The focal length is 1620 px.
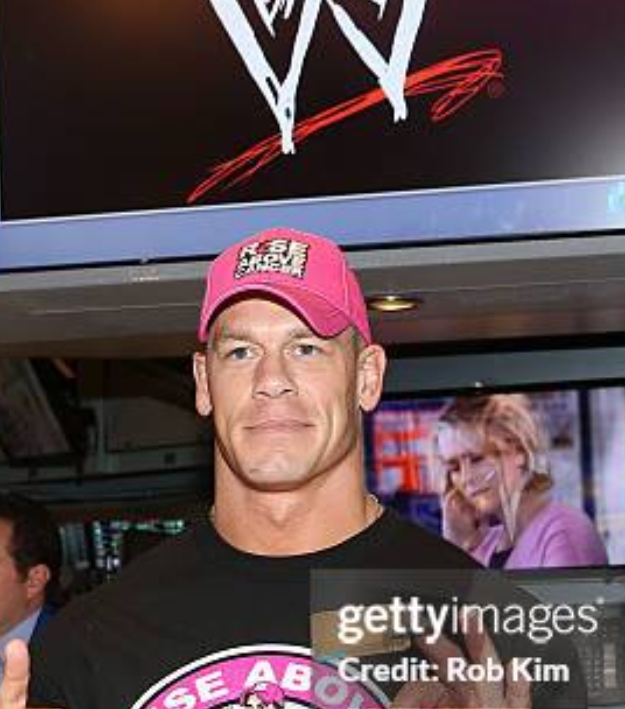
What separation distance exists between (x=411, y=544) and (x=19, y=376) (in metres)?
6.34

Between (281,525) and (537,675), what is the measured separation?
52cm

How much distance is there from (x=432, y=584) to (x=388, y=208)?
1963 mm

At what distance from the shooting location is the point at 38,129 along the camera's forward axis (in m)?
3.63

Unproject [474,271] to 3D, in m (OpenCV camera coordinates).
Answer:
(0.34, -0.17, 3.44)

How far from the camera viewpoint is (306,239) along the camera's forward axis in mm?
2068

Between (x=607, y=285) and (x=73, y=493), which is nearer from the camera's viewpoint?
(x=607, y=285)

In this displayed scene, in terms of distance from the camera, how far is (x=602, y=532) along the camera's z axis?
429 cm

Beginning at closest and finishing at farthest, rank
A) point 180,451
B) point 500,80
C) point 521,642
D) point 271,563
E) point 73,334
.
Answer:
point 521,642 < point 271,563 < point 500,80 < point 73,334 < point 180,451

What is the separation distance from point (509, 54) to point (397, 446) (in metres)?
1.43

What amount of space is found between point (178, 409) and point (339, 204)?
4834mm

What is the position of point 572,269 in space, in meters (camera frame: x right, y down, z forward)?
(0.55, -0.18, 3.44)

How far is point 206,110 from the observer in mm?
3523

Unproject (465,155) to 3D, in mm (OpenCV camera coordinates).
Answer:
(316, -413, 3379)

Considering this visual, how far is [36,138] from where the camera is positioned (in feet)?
11.9

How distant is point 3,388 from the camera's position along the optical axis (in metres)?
8.24

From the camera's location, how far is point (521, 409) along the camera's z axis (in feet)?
14.6

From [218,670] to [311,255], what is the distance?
0.53m

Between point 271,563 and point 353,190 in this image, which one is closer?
point 271,563

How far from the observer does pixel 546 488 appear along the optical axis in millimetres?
4351

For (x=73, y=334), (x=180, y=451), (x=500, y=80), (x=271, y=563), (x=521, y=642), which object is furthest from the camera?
(x=180, y=451)

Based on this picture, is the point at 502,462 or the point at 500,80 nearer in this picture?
the point at 500,80

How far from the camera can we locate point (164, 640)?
1916mm
